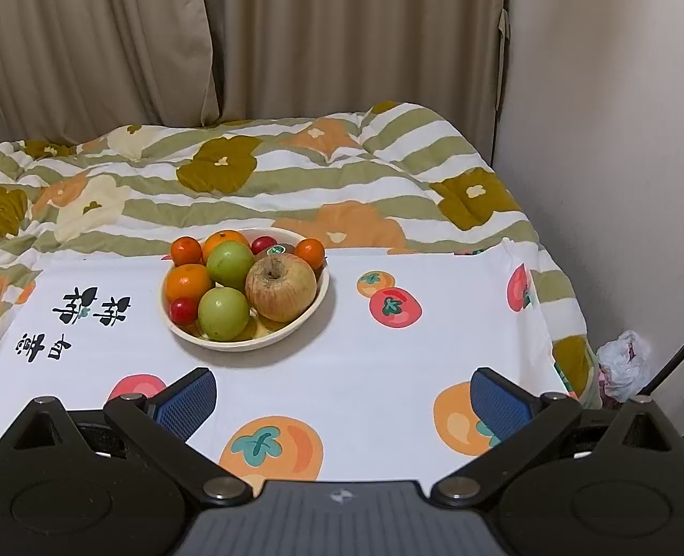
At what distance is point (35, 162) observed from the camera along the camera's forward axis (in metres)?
1.120

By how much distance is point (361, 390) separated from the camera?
1.214 feet

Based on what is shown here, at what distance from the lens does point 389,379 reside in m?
0.379

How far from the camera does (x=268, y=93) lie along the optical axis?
52.00 inches

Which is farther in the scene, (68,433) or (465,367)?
(465,367)

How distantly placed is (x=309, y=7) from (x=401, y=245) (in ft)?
3.131

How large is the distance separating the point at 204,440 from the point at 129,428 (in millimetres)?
290

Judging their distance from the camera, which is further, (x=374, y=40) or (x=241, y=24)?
(x=374, y=40)

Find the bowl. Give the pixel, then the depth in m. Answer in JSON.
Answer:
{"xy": [303, 318], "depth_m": 0.393}

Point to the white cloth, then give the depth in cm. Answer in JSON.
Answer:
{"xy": [361, 366], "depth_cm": 39.1}

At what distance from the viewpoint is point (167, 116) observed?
127.2 centimetres

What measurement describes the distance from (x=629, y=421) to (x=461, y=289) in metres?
0.410

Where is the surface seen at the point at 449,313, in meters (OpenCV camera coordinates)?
(0.121, 0.040, 0.440)

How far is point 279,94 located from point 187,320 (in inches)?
46.40

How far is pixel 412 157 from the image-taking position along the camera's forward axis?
1.089m

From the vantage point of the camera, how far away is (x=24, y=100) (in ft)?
3.846

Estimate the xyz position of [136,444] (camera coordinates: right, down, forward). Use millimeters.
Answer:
(-41, 33, 67)

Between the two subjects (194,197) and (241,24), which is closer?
(194,197)

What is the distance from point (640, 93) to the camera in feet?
1.973
